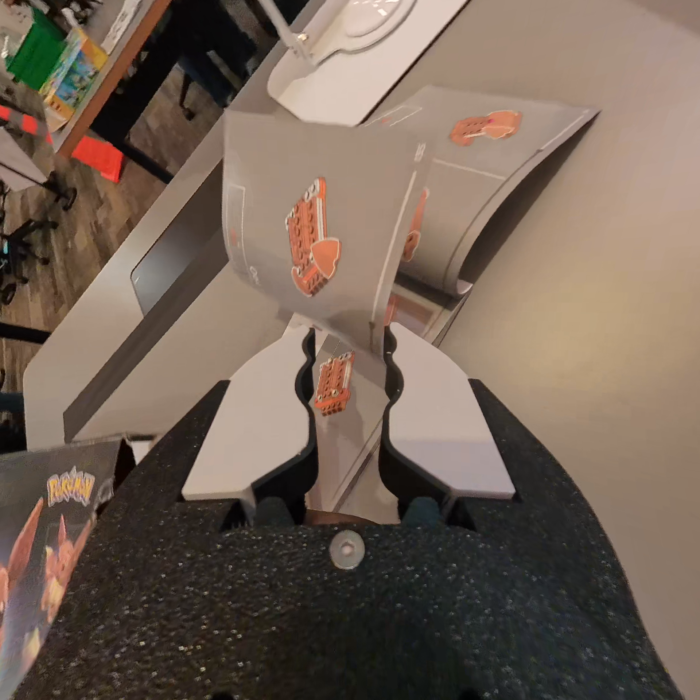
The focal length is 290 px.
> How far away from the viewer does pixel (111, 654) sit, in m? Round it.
It's roughly 0.04 metres from the lens.
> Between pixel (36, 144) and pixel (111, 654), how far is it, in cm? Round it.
I'd say 617 centimetres.
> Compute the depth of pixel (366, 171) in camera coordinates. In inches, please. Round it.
I'd estimate 4 inches.
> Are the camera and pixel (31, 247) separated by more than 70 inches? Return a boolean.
True
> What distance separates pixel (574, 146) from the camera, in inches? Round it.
Depth: 7 inches.
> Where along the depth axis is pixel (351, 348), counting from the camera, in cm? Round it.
It's roughly 21 centimetres from the lens.
